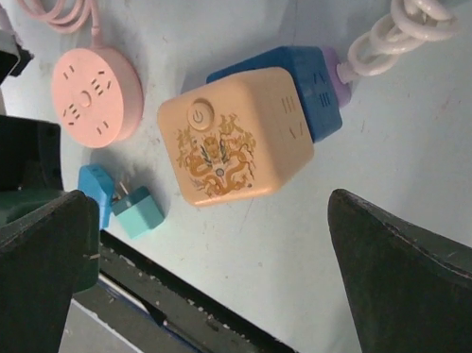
To set a block down between the beige plug cube at column 234, row 128 and the pink round socket in the image, which side of the beige plug cube at column 234, row 128 should it go on, right or left? Left.
When the pink round socket is pulled away from the beige plug cube at column 234, row 128, which side of the pink round socket goes first, right or left? Left.
If they were matching objects, which would take up more pixels in this wrist-camera shot, the pink round socket or the beige plug cube at column 234, row 128? The beige plug cube.
Of the beige plug cube at column 234, row 128 and the pink round socket, is the pink round socket the one that isn't nearer the camera? Yes.
